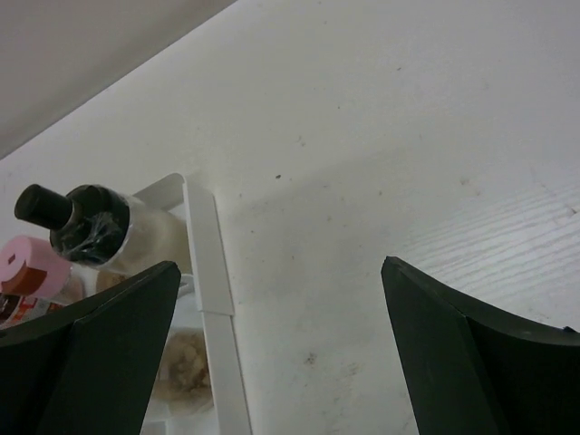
Distance of point [405, 337] from the lens? approx. 11.9 centimetres
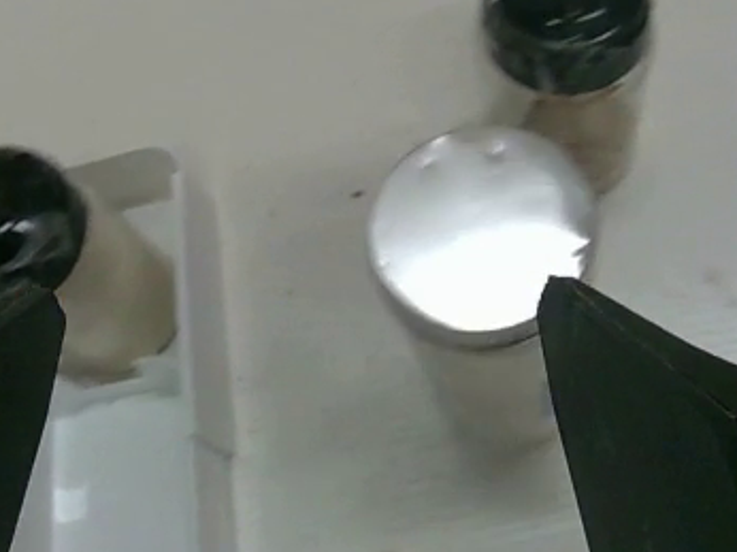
Distance of point [373, 380] from the lens? approx. 36.0 centimetres
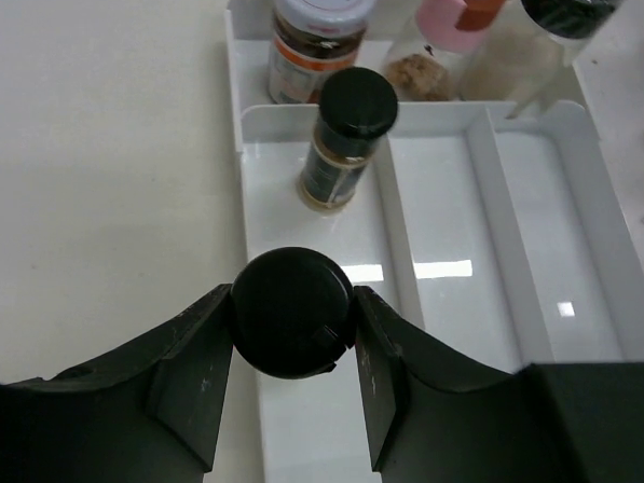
Distance of point [520, 253] from the lens? approx. 29.0 centimetres
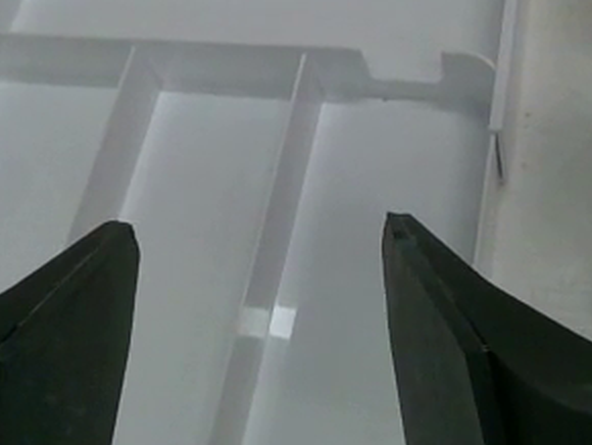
Distance of point [423, 237] from the lens? approx. 12.9 centimetres
